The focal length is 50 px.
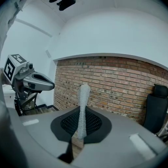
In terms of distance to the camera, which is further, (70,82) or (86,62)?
(70,82)

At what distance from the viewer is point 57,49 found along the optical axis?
0.976m

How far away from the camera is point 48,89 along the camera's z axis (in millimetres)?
144

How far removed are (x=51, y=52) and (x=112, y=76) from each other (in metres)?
1.562

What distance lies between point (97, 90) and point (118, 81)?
1.086 feet

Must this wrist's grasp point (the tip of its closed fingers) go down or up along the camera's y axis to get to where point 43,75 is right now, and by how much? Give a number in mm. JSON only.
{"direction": "up", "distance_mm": 84}

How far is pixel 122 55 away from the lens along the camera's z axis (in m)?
0.494

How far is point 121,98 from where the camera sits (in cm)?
60.2

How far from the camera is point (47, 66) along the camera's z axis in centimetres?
108.2

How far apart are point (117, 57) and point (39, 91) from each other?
92.6cm

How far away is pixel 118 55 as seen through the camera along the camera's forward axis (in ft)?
1.768

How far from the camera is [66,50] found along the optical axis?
859 mm

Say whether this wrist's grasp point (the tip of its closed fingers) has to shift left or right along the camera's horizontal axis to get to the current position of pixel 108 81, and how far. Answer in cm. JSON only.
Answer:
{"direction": "right", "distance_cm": 37.6}

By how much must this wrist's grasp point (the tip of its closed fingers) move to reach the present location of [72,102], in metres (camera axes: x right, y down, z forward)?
(-0.228, 0.333, 0.885)

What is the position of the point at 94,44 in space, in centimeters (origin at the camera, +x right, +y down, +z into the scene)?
(15.1, -58.8, 61.1)

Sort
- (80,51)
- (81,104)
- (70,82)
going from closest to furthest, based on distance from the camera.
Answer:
(81,104), (80,51), (70,82)

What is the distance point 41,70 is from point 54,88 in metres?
0.605

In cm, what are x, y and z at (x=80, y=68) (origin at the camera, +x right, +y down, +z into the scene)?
(-5.8, -27.9, 89.9)

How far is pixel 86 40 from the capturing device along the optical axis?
654mm

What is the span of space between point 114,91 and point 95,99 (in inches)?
12.77

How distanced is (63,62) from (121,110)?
1.513 metres

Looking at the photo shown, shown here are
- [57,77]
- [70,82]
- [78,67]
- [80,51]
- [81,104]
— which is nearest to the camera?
[81,104]

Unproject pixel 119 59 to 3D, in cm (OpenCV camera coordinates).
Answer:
(52.8, -35.3, 59.6)

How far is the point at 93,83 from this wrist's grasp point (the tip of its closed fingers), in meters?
0.707

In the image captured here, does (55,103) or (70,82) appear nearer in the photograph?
(70,82)

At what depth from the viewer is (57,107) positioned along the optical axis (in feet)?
4.155

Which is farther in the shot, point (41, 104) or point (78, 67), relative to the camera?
point (41, 104)
